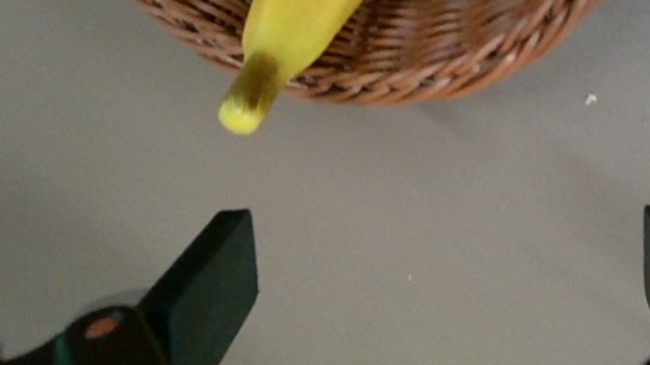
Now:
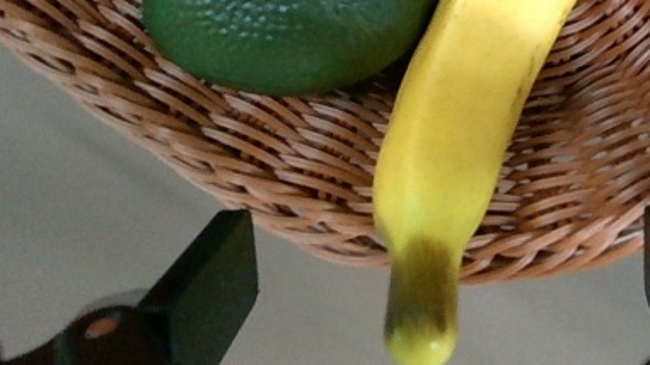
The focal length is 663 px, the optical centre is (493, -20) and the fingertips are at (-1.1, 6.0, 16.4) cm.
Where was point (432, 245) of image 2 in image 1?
[267, 58]
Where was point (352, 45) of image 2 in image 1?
out of view
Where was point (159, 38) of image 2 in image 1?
out of view
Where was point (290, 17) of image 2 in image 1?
out of view
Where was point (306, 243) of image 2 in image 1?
[200, 52]
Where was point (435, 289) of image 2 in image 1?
[257, 84]
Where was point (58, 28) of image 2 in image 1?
out of view
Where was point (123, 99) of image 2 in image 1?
out of view
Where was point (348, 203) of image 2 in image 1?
[236, 30]
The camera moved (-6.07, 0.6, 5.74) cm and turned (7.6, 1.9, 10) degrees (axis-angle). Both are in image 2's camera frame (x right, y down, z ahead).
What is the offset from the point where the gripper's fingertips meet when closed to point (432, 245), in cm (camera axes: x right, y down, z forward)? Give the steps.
Match in image 1: (267, 58)
Lens distortion: small
Corrected for the turn = (267, 58) rotated by (-7.6, -1.9, -10) degrees = (261, 192)
Disparity in x = 261 - 432 = -171 px
Pixels from centre = 261 - 493 = -232 px
Depth = (focal length * move right - pixels from centre * move ahead) / disparity = (663 * (-6.07) - (-232) * 5.74) / (-171) = (-4024.41 - (-1331.68)) / (-171) = -2692.73 / (-171) = 15.7 cm
Right of the camera = (x - centre x) * depth / focal length = (432 - 493) * 15.7 / 663 = -1.4 cm
Down from the camera = (y - centre y) * depth / focal length = (245 - (-20)) * 15.7 / 663 = 6.3 cm
From the fingertips = (right, down, depth) - fingertips = (-1.4, 6.3, 15.7) - (-1.1, 6.0, 16.4) = (-0.3, 0.3, -0.7) cm
Would closing now pinch that exact spot? yes
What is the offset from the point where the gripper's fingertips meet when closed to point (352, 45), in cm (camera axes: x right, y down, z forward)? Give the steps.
Match in image 1: out of view, so can't triangulate
Depth ~ 18.2 cm
Right of the camera = (x - centre x) * depth / focal length = (352 - 493) * 18.2 / 663 = -3.9 cm
Down from the camera = (y - centre y) * depth / focal length = (45 - (-20)) * 18.2 / 663 = 1.8 cm
From the fingertips = (right, down, depth) - fingertips = (-3.9, 1.8, 18.2) - (-1.1, 6.0, 16.4) = (-2.8, -4.2, 1.8) cm
Would closing now pinch that exact spot? no
